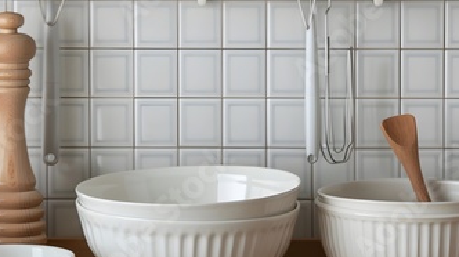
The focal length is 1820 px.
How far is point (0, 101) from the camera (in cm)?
212.9
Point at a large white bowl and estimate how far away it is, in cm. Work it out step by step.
Position in the image: (192, 194)
Edge pixels: (79, 194), (297, 191)
Span in pixels = sqrt((297 - 79)^2 + (194 - 191)^2) = 218 px
Actual span: about 25.5 cm
Distance from the camera = focal length * actual span / span in pixels = 1820 * 25.5 / 218 = 212.9 cm
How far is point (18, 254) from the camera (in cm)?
205.7
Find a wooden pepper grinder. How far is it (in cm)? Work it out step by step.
Position in the image: (8, 143)
Edge pixels: (8, 13), (8, 242)
Span in pixels = 242 - 13 = 229 px
Actual span: about 26.8 cm
Distance from the camera = focal length * actual span / span in pixels = 1820 * 26.8 / 229 = 213.0 cm
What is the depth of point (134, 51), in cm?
220.6
